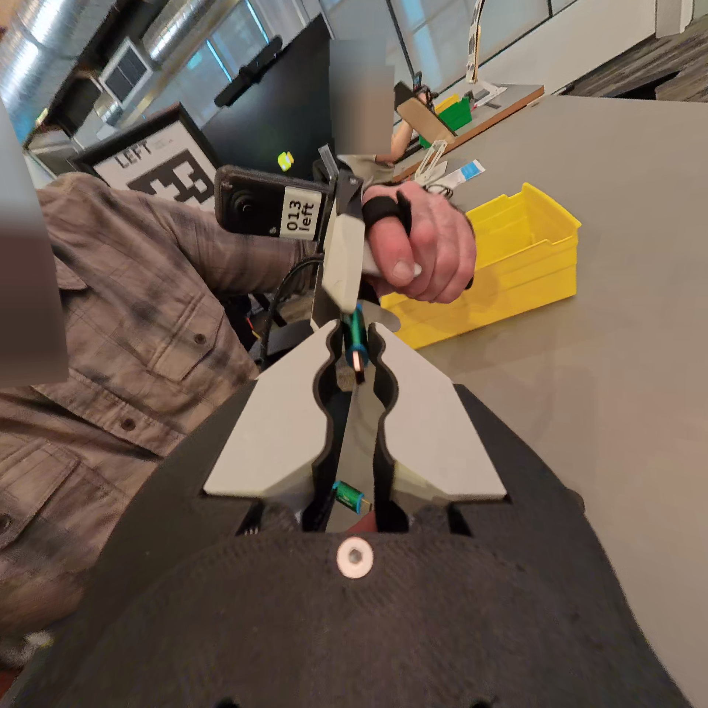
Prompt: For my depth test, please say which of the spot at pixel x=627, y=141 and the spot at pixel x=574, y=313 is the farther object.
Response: The spot at pixel x=627, y=141 is the more distant one.

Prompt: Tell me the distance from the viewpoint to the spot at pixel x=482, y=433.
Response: It's 7.8 cm away.

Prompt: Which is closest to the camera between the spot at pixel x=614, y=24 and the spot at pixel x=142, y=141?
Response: Going with the spot at pixel x=142, y=141.

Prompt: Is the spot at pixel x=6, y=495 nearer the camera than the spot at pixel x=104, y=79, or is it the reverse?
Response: It's the spot at pixel x=6, y=495.

